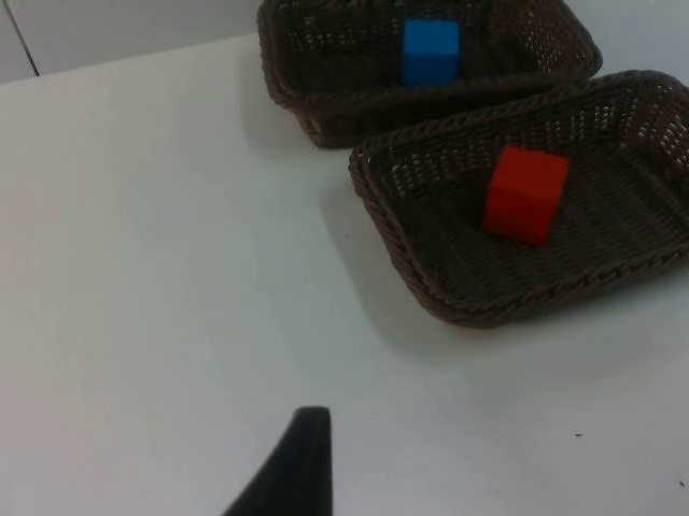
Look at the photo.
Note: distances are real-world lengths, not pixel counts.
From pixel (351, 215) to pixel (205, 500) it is 0.258m.
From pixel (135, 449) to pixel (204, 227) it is 0.199m.
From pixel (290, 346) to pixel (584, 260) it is 0.230m.
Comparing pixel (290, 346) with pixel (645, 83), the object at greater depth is pixel (645, 83).
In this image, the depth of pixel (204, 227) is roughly 0.554m.
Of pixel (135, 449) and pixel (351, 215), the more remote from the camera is pixel (351, 215).
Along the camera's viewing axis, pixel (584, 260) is 0.501m out.
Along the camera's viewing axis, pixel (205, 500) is 0.402m out.
